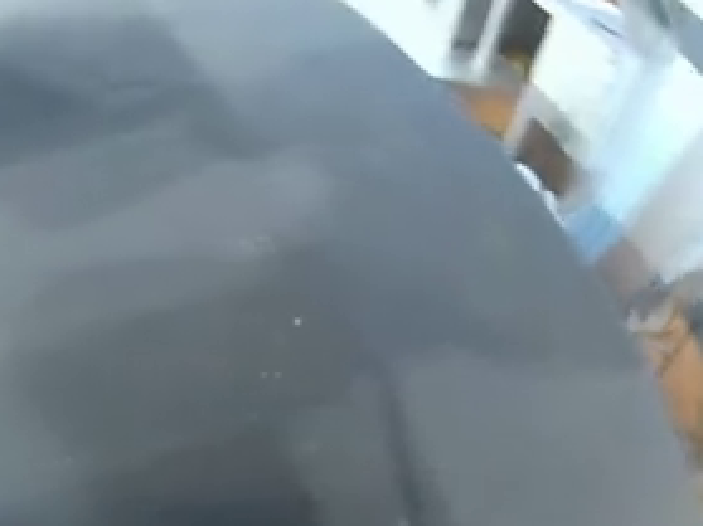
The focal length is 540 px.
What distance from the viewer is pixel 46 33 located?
24.85 inches

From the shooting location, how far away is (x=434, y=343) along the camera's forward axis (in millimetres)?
434

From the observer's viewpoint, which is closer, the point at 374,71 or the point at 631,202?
the point at 374,71

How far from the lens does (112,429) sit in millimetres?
327

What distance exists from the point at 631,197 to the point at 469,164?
344 millimetres

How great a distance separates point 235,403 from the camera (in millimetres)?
361

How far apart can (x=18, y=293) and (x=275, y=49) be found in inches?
18.01

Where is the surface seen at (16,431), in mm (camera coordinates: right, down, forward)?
(-233, 112, 306)

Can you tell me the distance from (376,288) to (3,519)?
34.2cm

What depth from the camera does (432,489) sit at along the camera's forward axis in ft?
1.176

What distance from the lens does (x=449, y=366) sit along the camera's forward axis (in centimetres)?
42.4

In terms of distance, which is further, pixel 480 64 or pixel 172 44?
pixel 480 64

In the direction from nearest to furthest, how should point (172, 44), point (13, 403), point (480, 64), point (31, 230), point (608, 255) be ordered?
point (13, 403), point (31, 230), point (172, 44), point (608, 255), point (480, 64)

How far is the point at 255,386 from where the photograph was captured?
0.373m

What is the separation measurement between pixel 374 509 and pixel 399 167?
1.138 ft

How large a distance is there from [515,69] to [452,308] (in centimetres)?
221.7

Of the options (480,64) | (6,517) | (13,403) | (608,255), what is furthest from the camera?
(480,64)

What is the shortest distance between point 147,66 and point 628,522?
0.698 m

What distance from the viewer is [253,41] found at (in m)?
0.670

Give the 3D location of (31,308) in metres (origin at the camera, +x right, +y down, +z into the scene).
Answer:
(-0.251, 0.027, 0.368)

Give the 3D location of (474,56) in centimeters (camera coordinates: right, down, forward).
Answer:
(60.5, -96.1, 229.4)

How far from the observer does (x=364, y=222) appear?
496 millimetres
